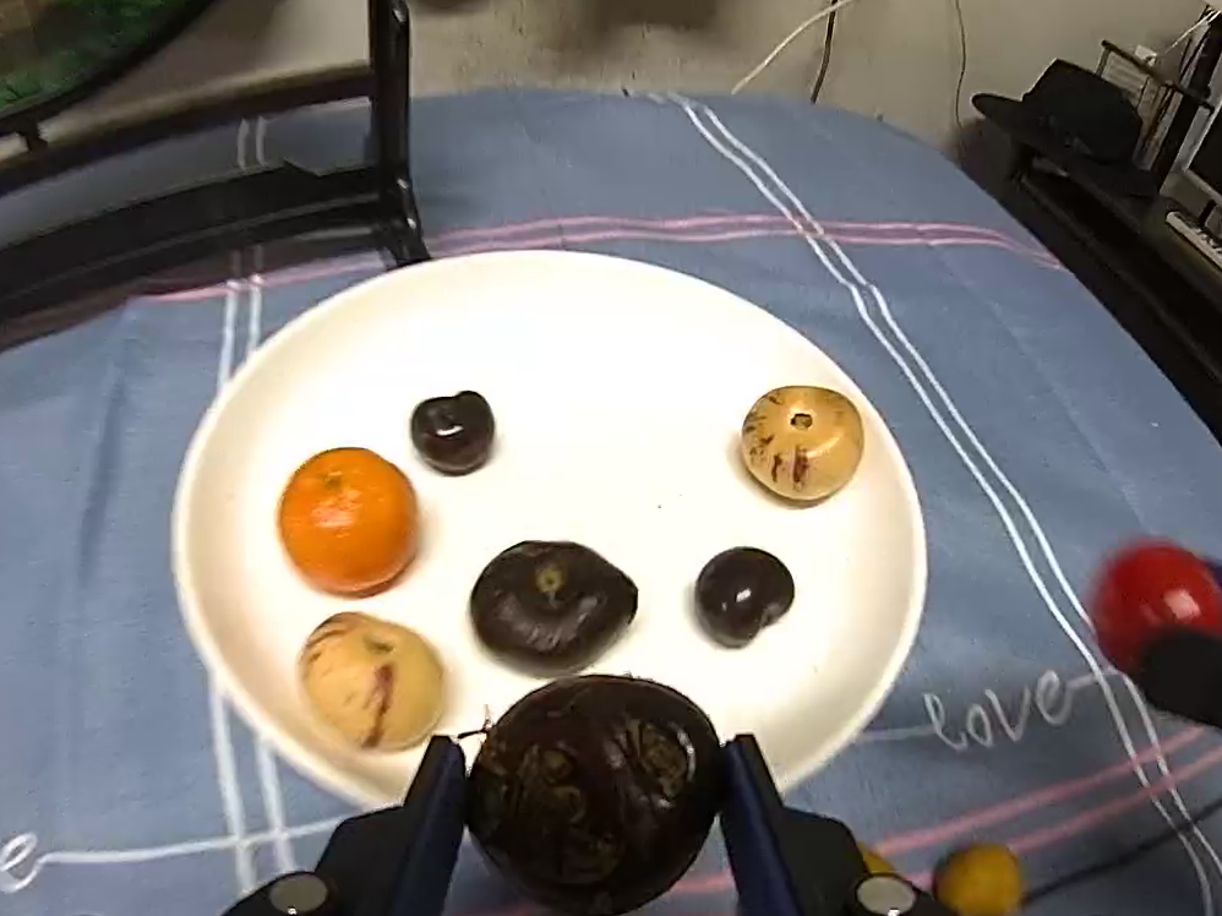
> If the gripper is at the image centre, which way, right or left, must it move in the image to get away from the black stand at (141, 230)?
(a) right
(b) left
(a) right
> If the robot shifts sideways to the camera's left, does it go toward or away from the black stand at (141, 230)?
(a) away from
(b) toward
(b) toward
